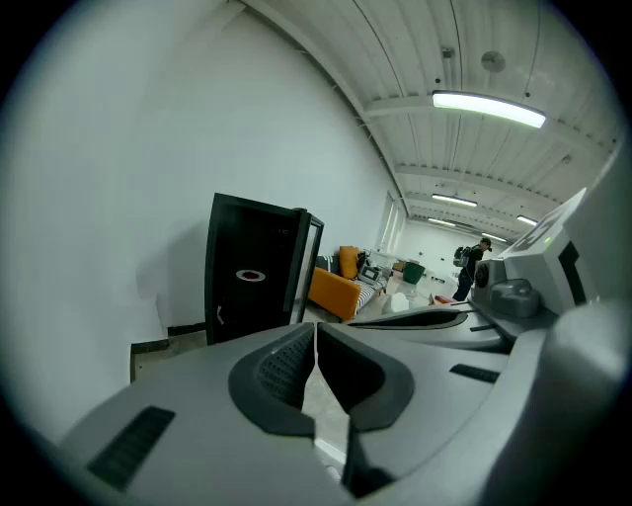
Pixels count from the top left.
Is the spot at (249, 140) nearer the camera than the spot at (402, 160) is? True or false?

True.

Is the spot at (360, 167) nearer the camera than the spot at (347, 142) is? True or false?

False.

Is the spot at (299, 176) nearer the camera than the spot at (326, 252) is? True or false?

True.

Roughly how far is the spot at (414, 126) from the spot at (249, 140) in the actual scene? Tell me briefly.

The segment joining the spot at (414, 126) and the spot at (249, 140) has a length of 2.63m.

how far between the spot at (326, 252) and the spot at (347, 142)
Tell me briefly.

The spot at (347, 142) lies at a distance from the spot at (326, 252) of about 1.57m.

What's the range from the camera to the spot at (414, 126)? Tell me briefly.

The distance from the camera to the spot at (414, 126) is 1.77m.

